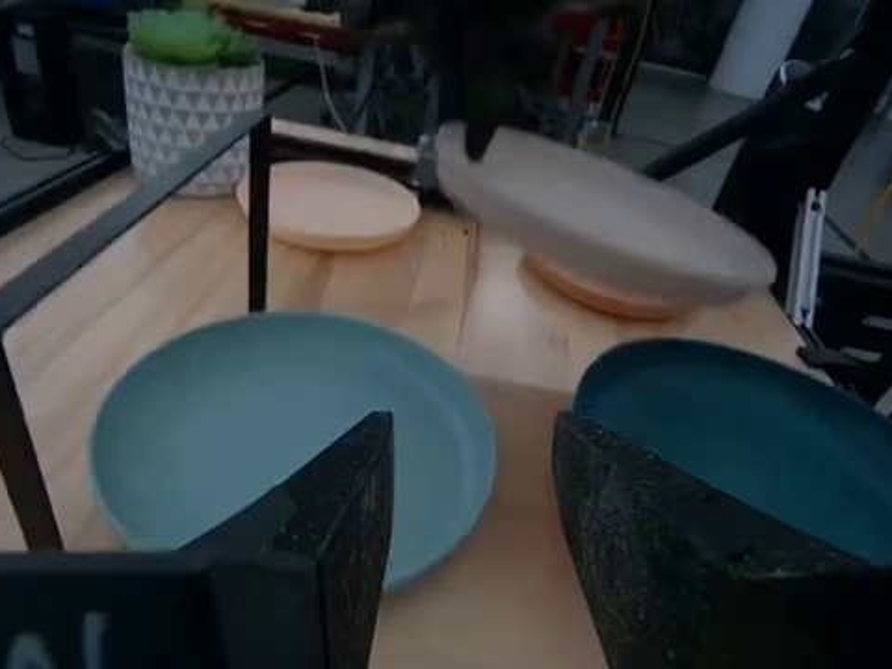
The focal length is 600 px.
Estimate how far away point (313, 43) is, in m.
3.44
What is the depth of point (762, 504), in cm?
29.2
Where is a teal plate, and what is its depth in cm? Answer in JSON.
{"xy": [244, 396], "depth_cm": 31.3}
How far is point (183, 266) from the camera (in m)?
0.49
